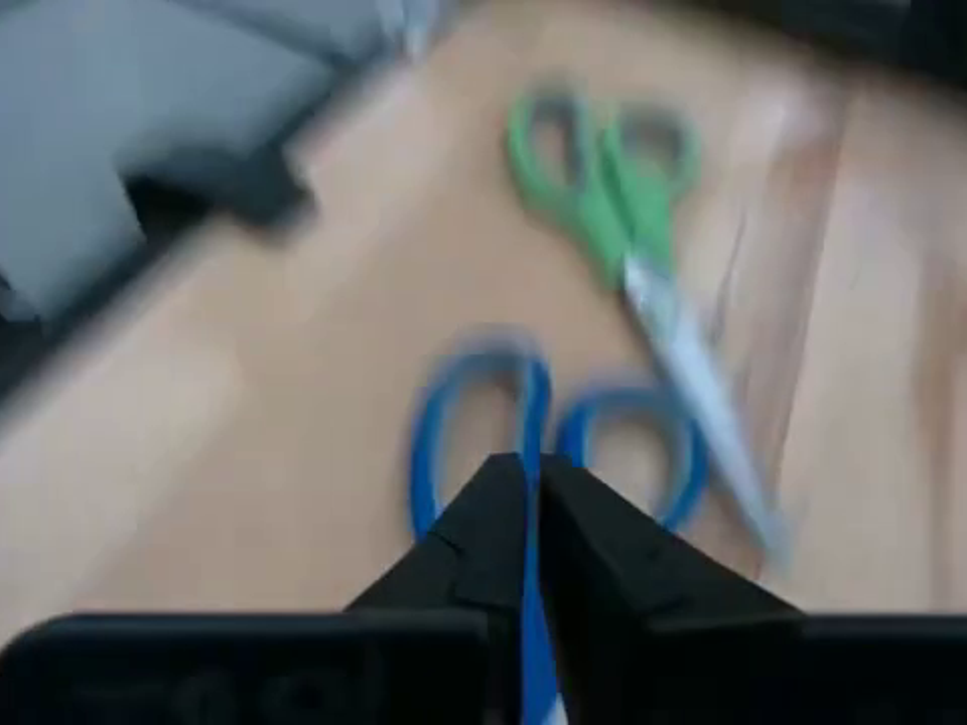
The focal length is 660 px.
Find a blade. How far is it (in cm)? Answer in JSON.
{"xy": [663, 311], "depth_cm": 16.4}
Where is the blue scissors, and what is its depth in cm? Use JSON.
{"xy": [502, 355], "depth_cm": 15.4}
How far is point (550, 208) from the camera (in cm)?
18.7
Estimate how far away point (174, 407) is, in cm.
13.7
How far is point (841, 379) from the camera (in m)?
0.165
